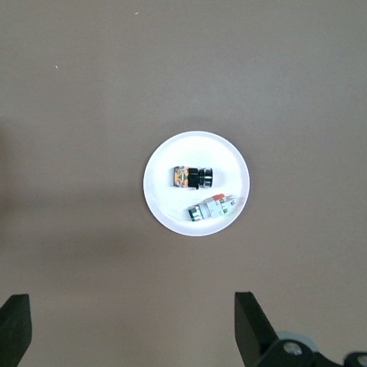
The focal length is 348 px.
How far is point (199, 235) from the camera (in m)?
0.617
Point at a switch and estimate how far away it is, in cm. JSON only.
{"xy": [192, 176], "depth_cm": 59.9}
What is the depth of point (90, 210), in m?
0.633
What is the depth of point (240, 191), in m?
0.614
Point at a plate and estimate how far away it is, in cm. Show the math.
Position in the image: (162, 191)
Edge pixels: (143, 184), (250, 184)
Size in pixels = 250 - 143 = 107 px
Real size ≈ 18.7 cm
Distance = focal length × real size / size in pixels = 348 × 18.7 / 107 = 60.8 cm
